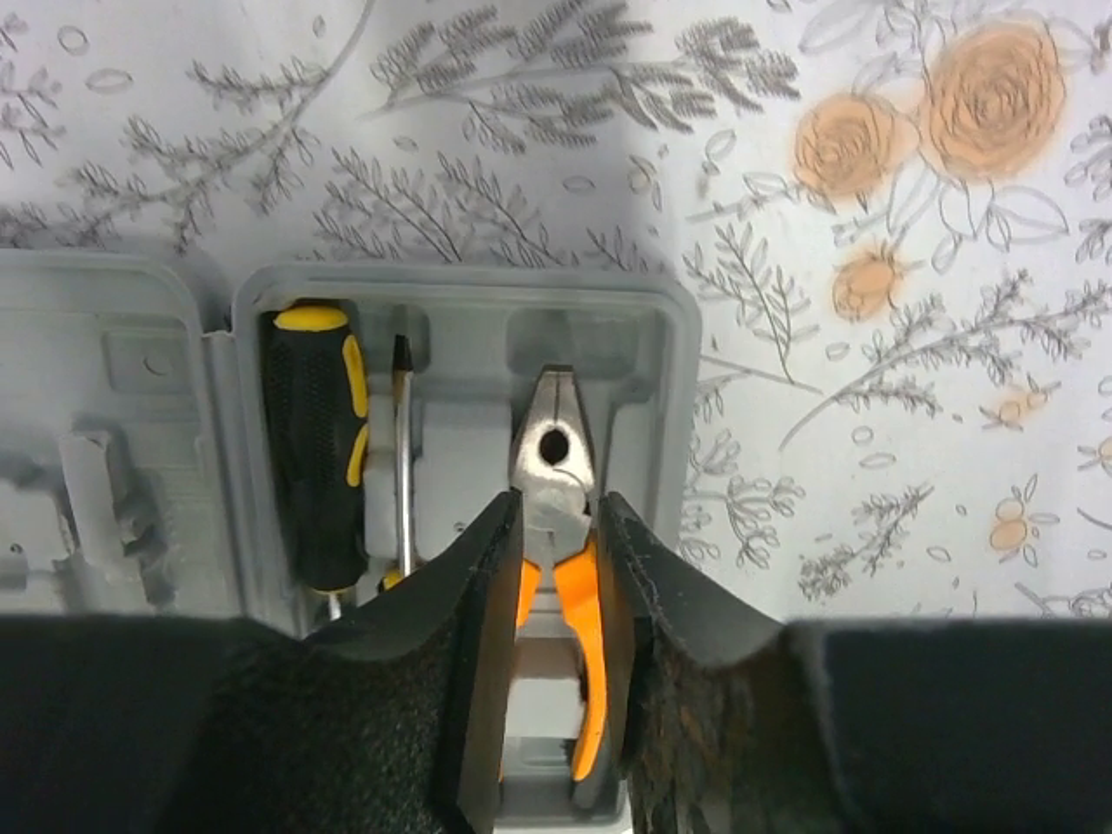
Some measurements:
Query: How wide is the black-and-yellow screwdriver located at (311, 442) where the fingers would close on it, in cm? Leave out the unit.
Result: 2.6
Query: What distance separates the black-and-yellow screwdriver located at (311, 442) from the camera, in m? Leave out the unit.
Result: 0.189
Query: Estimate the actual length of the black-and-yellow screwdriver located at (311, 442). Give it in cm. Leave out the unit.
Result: 8.6
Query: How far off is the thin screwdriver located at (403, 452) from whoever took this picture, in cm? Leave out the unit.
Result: 19.4
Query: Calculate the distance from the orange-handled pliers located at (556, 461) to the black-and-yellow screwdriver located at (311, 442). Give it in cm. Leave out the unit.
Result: 7.0
